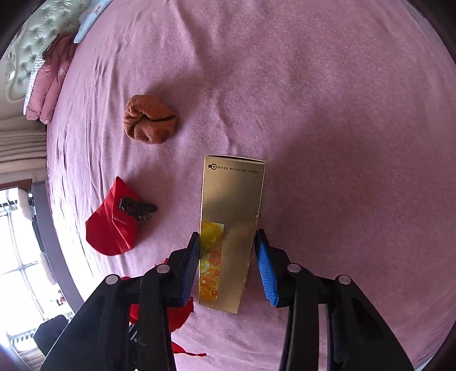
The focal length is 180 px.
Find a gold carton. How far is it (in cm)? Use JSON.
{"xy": [231, 181], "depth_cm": 9.6}
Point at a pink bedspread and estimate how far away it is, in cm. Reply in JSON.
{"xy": [341, 92], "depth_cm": 9.8}
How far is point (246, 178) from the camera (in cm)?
9.4
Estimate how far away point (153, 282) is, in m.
0.07
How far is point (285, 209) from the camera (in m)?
0.13
